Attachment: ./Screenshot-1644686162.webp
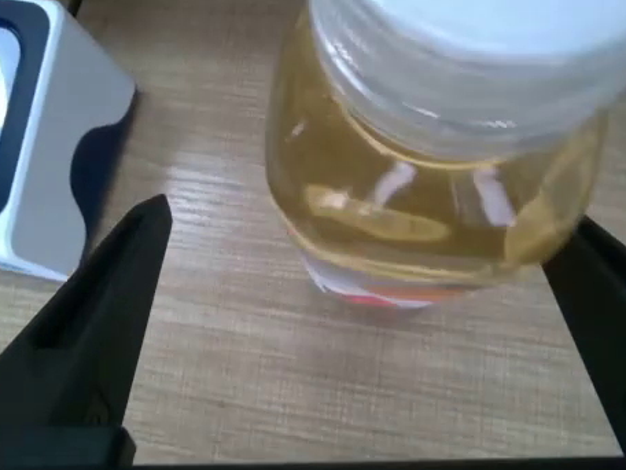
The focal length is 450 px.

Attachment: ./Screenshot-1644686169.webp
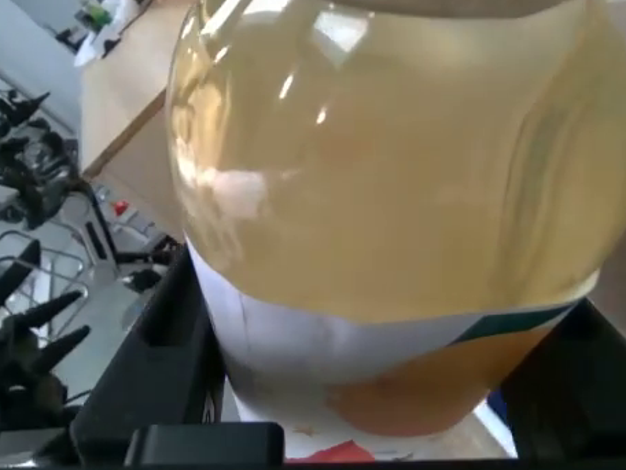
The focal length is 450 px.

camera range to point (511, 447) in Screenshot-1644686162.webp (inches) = 7.9
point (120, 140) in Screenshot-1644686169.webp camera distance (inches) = 26.4
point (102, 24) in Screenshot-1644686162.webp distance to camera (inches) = 10.1
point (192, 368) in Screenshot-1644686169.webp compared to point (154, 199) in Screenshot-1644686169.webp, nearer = point (192, 368) in Screenshot-1644686169.webp
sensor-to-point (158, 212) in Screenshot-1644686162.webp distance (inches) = 4.4
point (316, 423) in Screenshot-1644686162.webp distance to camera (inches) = 8.0
